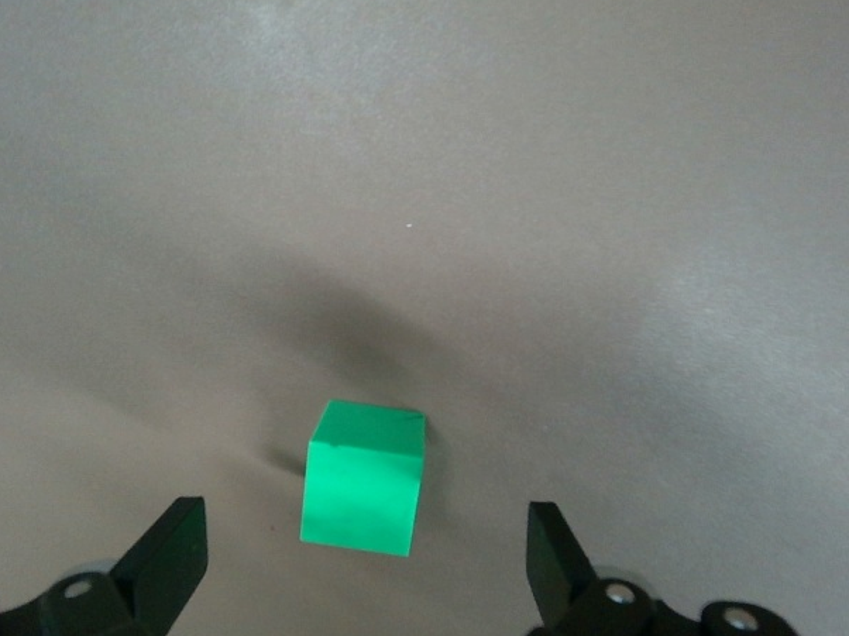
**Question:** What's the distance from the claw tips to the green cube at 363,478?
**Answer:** 26 mm.

